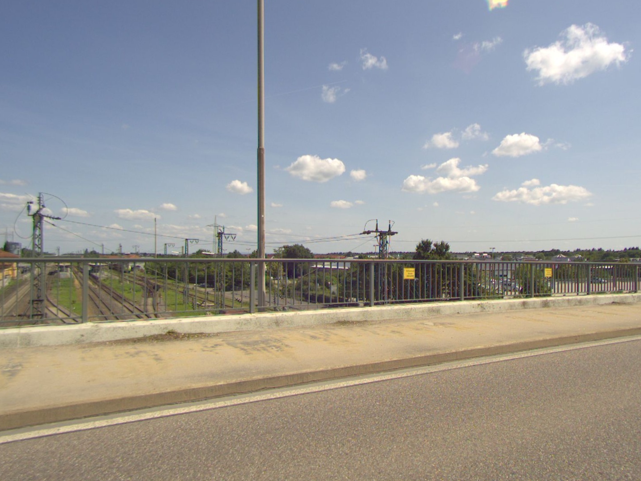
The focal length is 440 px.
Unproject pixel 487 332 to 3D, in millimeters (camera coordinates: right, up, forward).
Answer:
(2733, -1441, 7132)

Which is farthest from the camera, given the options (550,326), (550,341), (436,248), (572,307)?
(436,248)

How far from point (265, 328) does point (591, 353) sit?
4981mm

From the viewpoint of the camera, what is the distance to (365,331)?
7129 mm

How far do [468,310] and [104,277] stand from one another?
23.8ft

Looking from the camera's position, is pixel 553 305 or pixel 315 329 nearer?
pixel 315 329

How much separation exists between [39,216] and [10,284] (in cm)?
1771

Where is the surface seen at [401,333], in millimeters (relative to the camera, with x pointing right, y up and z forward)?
(1310, -1444, 7038)

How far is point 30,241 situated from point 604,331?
22.6 metres

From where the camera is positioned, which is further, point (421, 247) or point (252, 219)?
point (421, 247)

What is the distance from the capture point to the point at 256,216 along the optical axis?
7861 millimetres

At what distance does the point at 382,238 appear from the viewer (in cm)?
3076

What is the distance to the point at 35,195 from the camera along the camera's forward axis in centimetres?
2030

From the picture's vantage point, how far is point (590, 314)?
31.2 feet

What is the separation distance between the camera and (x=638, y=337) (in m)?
7.59

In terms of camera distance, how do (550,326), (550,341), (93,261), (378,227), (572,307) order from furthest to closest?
(378,227), (572,307), (550,326), (550,341), (93,261)

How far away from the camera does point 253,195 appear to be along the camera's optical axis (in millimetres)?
7938

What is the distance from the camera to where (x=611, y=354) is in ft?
21.0

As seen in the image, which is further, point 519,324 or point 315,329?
point 519,324

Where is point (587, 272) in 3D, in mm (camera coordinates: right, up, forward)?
(7683, -874, 12488)

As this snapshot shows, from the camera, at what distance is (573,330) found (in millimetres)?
7653

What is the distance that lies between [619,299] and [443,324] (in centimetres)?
785

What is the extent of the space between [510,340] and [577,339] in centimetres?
168
